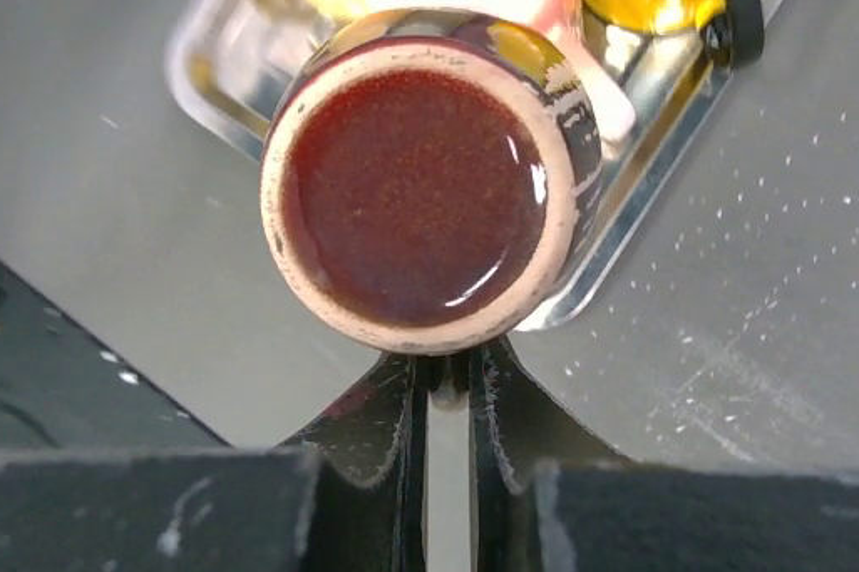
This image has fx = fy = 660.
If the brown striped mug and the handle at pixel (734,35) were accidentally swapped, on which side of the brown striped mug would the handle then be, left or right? left
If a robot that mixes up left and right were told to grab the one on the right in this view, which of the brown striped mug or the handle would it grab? the brown striped mug
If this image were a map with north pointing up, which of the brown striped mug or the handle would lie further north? the handle
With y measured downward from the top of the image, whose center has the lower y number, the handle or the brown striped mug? the handle
